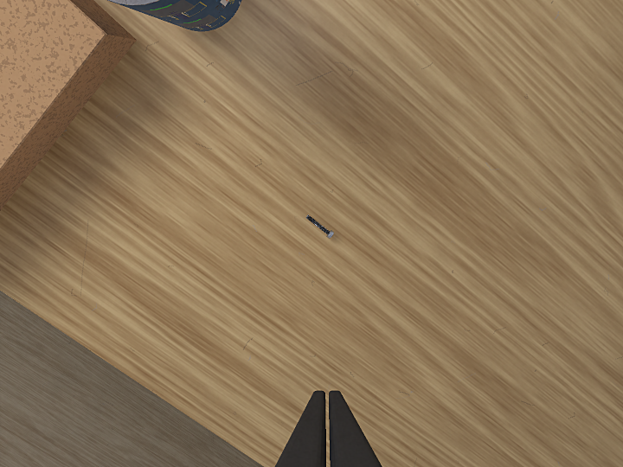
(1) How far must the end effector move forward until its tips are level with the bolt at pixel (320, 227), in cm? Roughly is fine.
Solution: 20 cm
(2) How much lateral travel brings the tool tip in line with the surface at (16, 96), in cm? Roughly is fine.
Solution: left by 17 cm
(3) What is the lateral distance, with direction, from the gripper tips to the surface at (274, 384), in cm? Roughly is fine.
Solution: left by 4 cm
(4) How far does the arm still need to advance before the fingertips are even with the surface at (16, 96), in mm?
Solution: 150 mm
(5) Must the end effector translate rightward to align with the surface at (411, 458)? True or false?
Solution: true
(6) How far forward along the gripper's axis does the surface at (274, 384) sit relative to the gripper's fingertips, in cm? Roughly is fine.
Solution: 21 cm
